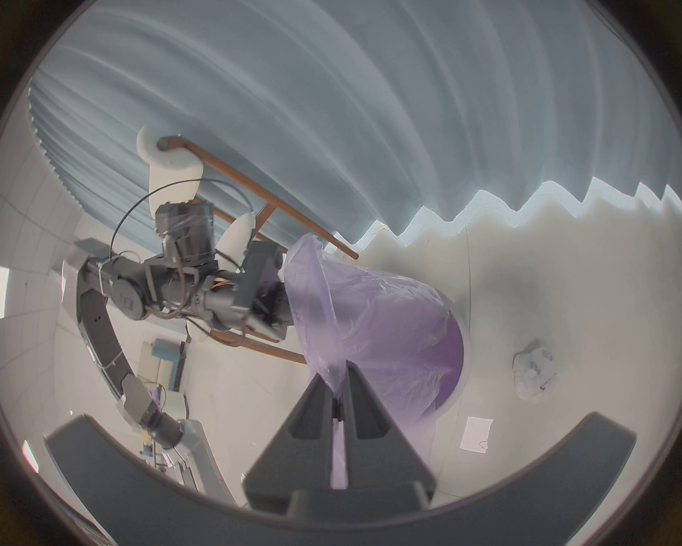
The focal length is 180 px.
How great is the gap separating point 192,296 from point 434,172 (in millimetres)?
485

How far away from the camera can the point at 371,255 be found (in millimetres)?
685

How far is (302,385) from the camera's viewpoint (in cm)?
63.3

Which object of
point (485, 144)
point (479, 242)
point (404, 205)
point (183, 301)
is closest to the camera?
point (183, 301)

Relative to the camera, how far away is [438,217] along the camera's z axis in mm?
547

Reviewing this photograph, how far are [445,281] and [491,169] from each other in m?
0.326

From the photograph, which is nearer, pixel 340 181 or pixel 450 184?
pixel 450 184

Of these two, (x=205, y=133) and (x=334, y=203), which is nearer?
(x=205, y=133)

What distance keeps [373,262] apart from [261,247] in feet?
1.825

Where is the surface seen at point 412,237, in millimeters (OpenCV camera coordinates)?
(246, -125, 589)

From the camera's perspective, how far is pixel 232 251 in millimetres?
392

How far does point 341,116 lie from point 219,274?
0.401 metres

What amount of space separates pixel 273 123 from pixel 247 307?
1.614 feet

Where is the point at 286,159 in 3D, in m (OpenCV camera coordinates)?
(-0.147, -0.314, 0.444)

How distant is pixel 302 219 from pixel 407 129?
14.02 inches

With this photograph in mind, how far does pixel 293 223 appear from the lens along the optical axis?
2.204ft

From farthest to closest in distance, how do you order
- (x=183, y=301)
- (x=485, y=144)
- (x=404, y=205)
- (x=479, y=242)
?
(x=404, y=205), (x=479, y=242), (x=485, y=144), (x=183, y=301)

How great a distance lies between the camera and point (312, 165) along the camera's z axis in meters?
0.482

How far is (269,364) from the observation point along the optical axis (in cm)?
81.9

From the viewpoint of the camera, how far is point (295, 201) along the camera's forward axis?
1.831ft

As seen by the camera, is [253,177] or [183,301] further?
[253,177]

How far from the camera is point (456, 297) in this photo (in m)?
0.423

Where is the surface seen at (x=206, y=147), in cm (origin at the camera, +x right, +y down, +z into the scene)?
(-35.1, -33.1, 35.6)
